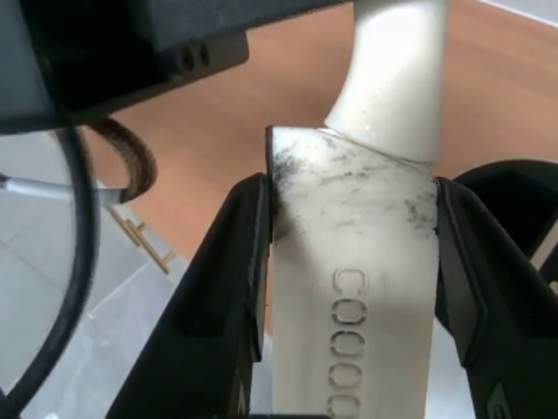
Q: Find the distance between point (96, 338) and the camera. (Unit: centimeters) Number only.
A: 148.4
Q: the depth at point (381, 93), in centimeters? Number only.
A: 11.6
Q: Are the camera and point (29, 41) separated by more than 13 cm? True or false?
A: false
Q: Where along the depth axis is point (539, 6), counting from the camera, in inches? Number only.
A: 26.1
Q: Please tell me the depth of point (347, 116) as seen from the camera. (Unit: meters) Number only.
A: 0.120
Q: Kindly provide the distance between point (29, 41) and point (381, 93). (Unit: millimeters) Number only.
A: 78
